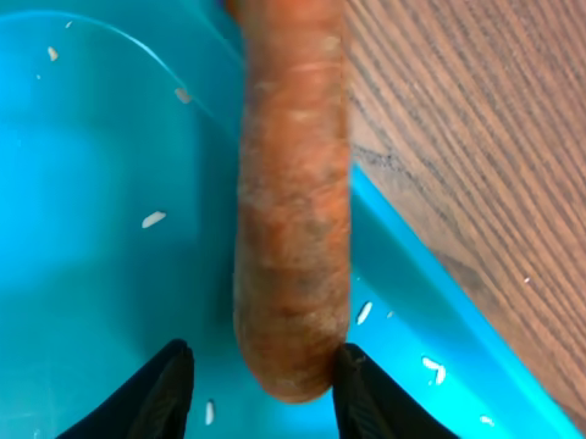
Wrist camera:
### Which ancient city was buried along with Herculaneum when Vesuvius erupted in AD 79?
Pompeii was buried along with Herculaneum in that eruption.

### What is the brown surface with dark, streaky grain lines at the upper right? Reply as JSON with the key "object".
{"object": "wood-grain surface"}

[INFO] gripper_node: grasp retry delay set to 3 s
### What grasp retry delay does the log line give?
3 s

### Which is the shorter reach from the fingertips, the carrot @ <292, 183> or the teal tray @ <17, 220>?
carrot

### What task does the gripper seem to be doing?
It seems to be moving a long, rounded orange-brown item into or out of a blue container.

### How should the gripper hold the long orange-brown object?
Close the fingers gently across its narrow width, so it is held firmly without being crushed.

